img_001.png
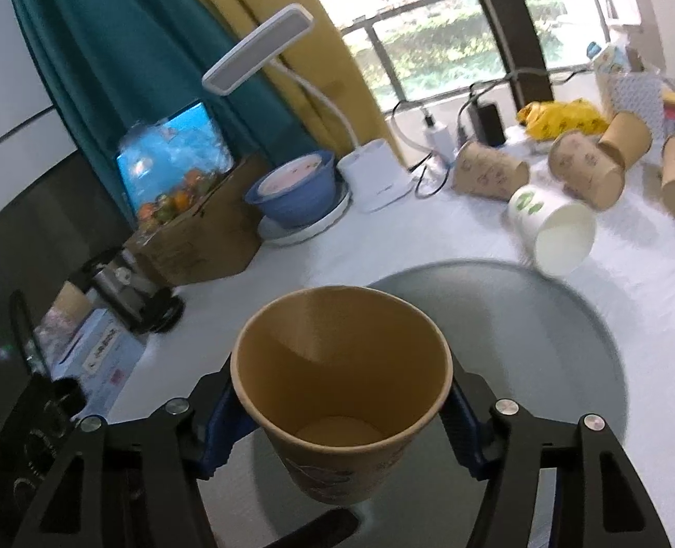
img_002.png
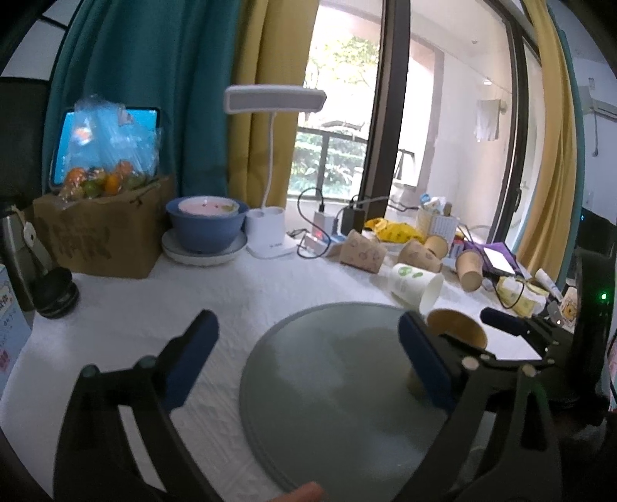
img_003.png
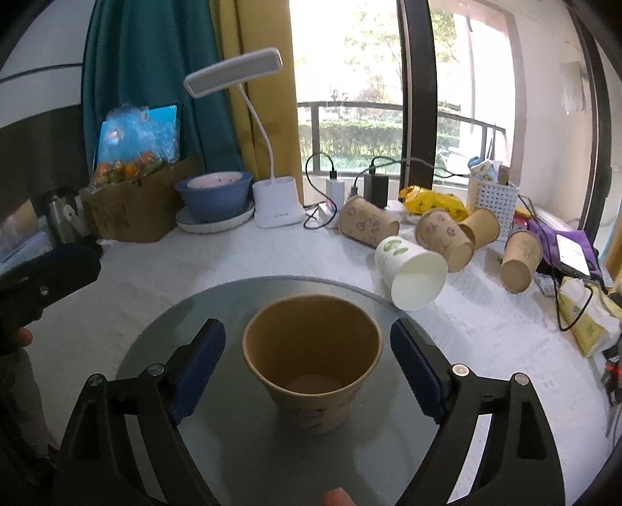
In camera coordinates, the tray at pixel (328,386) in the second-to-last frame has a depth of 21.0 cm.
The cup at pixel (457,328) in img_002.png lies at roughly 20.9 cm from the camera.
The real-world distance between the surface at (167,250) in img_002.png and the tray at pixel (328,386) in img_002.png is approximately 33.9 cm.
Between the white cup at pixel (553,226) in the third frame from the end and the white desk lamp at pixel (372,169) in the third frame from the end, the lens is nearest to the white cup.
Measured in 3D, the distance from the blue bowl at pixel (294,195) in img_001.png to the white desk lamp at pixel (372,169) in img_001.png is 13.2 cm.
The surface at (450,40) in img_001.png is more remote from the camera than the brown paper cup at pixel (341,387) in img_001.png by 126.1 cm.
